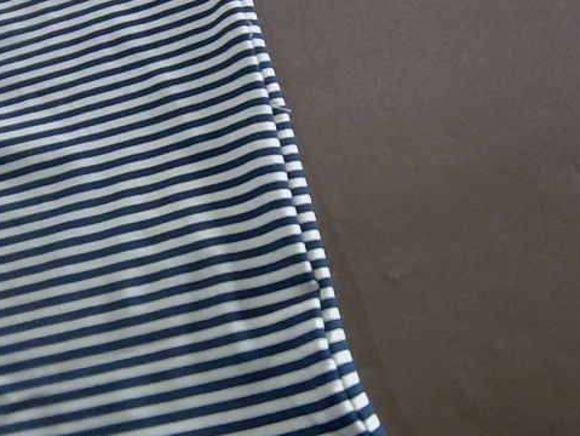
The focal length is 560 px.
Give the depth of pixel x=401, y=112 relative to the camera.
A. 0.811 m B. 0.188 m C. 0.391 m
B
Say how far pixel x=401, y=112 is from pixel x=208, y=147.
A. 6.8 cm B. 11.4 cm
A
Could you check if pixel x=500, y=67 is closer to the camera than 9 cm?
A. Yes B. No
B
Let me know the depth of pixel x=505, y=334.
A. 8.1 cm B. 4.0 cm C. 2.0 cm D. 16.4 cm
D
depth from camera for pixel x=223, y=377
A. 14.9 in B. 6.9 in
B
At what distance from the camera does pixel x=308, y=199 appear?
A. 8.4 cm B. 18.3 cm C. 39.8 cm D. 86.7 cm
B
